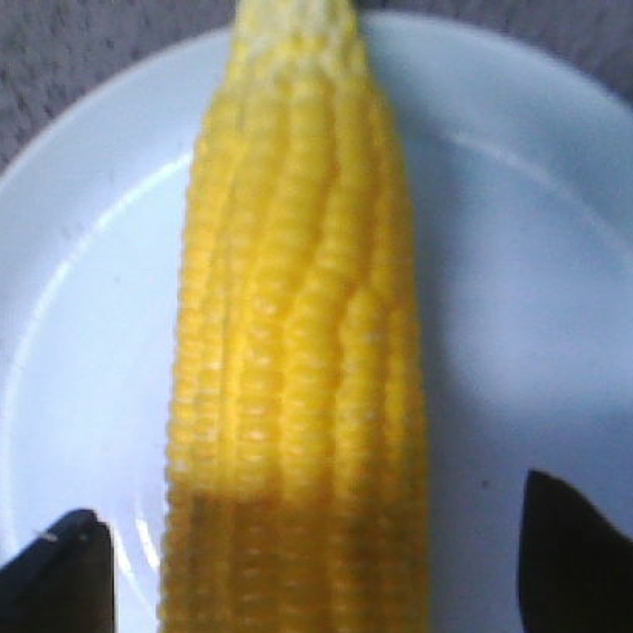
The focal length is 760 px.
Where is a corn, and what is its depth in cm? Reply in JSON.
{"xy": [296, 569], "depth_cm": 11.6}
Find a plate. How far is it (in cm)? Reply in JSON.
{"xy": [610, 353], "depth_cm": 15.0}
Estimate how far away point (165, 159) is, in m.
0.17
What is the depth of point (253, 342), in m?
0.12
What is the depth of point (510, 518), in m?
0.16
